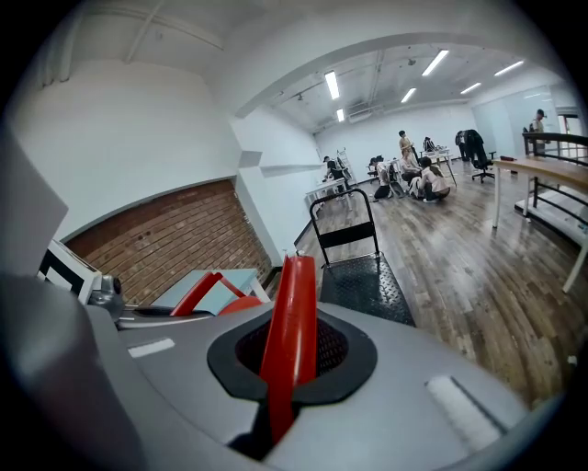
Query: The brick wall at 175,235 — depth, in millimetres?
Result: I'd say 910 mm.
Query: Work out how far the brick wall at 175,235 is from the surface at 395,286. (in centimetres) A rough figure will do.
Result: Somewhere around 171 cm.
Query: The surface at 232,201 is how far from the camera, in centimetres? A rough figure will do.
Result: Roughly 151 cm from the viewpoint.
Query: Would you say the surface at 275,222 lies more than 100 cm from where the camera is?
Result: Yes.
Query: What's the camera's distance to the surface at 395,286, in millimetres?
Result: It's about 795 mm away.
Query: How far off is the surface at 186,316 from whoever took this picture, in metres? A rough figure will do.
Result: Depth: 0.10 m.
